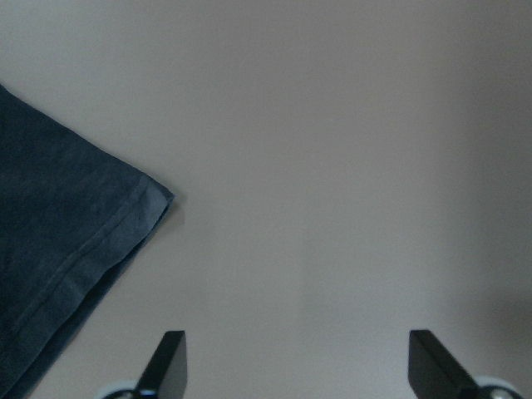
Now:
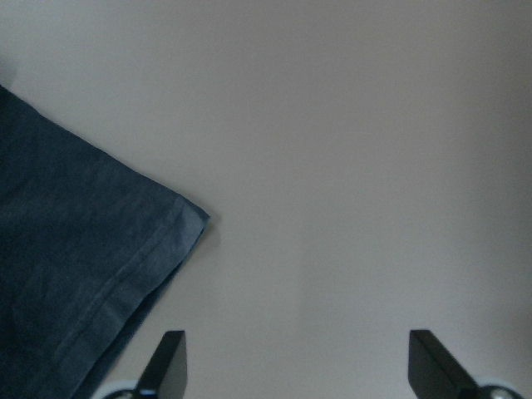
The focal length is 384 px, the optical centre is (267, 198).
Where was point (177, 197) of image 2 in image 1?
[142, 175]
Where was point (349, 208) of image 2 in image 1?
[312, 191]
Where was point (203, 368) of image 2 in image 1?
hidden
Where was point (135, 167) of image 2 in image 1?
[102, 147]
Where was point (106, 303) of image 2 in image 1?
[68, 277]
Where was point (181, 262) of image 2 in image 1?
[144, 239]
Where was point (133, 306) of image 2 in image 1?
[94, 280]
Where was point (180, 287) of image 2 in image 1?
[143, 263]
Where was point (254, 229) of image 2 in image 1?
[218, 210]
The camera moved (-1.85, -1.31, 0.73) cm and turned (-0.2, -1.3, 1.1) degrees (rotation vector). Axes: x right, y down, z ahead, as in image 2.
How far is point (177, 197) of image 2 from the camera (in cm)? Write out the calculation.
Same point in image 1: (142, 175)
Lens distortion: small
Corrected for the turn = (142, 175) rotated by (0.2, 1.3, -1.1) degrees = (151, 176)
Disparity in x = 151 - 177 = -26 px
Pixels from centre = 151 - 267 = -116 px
Depth = (focal length * move right - pixels from centre * move ahead) / disparity = (384 * (-1.85) - (-116) * 0.73) / (-26) = (-710.4 - (-84.68)) / (-26) = -625.72 / (-26) = 24.1 cm
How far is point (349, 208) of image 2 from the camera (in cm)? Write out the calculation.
Same point in image 1: (312, 191)
Lens distortion: small
Corrected for the turn = (312, 191) rotated by (0.2, 1.3, -1.1) degrees = (321, 189)
Disparity in x = 321 - 349 = -28 px
Pixels from centre = 321 - 267 = 54 px
Depth = (focal length * move right - pixels from centre * move ahead) / disparity = (384 * (-1.85) - 54 * 0.73) / (-28) = (-710.4 - 39.42) / (-28) = -749.82 / (-28) = 26.8 cm
